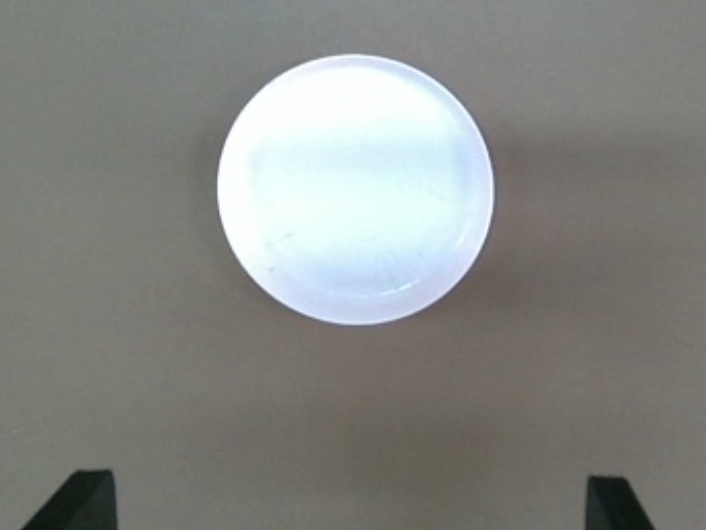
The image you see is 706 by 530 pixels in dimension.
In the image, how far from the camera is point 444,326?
22.61 inches

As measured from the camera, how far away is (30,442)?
2.060 feet

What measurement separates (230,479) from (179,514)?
2.02 inches

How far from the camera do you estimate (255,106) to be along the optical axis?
1.718ft

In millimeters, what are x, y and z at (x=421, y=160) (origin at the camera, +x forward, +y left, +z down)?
(532, -46, -70)

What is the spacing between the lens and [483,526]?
2.023ft

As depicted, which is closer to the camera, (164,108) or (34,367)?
(164,108)

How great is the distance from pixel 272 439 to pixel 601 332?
0.833 feet

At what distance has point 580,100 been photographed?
52.0 cm

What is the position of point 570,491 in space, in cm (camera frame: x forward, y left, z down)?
(60.1, -16.3, 16.9)

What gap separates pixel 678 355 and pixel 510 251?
0.474 feet

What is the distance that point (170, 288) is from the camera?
1.914 feet

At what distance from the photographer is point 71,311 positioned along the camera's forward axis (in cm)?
59.4

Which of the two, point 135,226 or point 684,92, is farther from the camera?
point 135,226

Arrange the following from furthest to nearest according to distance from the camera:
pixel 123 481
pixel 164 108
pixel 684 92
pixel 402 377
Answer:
pixel 123 481
pixel 402 377
pixel 164 108
pixel 684 92

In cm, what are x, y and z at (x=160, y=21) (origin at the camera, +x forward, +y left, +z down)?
(52.9, 12.7, -16.1)

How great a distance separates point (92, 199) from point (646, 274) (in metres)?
0.391

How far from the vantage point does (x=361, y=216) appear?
0.548 meters

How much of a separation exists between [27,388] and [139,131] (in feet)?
0.701

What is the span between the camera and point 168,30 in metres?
0.530

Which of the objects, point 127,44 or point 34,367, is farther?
point 34,367

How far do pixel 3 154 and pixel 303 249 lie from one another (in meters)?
0.217

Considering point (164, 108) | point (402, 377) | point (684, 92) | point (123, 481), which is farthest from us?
point (123, 481)
